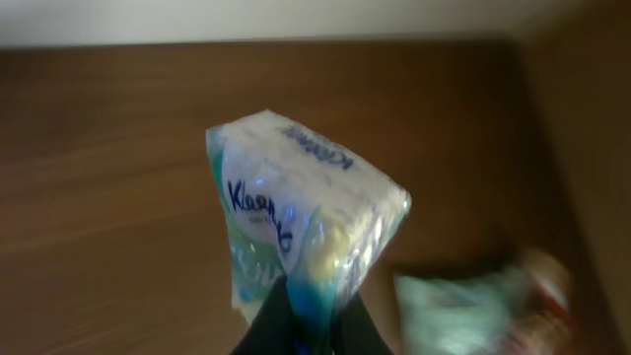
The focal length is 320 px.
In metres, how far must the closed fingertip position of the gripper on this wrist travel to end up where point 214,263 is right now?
0.191

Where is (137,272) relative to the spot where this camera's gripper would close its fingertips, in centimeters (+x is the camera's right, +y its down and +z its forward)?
(-13.3, 3.8, 14.7)

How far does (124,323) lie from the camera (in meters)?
0.232

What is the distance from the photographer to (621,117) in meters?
0.398

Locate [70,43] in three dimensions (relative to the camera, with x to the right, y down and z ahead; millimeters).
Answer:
(-195, -107, 255)

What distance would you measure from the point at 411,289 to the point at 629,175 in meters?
0.347

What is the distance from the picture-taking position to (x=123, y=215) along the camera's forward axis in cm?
24.6

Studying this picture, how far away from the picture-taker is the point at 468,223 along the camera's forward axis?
38.1 centimetres

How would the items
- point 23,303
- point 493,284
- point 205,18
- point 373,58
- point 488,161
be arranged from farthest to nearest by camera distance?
point 488,161
point 373,58
point 493,284
point 205,18
point 23,303

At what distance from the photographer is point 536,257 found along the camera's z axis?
357 mm

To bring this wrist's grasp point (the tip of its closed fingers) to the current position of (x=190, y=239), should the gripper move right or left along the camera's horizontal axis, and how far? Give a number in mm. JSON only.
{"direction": "left", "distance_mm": 100}

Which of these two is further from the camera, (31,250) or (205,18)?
(205,18)

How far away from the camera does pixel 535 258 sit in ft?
1.166

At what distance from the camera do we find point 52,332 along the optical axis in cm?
21.6

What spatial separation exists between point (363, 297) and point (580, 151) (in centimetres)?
38.6

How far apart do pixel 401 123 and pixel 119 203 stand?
295 mm

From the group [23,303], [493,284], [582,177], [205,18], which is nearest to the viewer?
[23,303]

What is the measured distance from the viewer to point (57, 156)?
0.780 ft

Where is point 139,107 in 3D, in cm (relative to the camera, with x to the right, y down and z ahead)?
(-14.5, -5.7, 26.7)

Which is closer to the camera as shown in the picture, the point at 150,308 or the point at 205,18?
the point at 150,308

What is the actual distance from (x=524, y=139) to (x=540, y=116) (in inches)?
2.40

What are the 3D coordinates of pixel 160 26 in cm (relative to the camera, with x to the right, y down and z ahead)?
(-12.9, -12.7, 26.9)

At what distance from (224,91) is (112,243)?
158mm

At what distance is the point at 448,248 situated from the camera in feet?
1.183

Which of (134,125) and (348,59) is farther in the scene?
(348,59)

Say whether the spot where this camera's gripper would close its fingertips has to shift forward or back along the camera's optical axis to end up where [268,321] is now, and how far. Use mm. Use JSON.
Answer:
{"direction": "back", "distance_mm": 29}

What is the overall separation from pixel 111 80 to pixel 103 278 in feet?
0.519
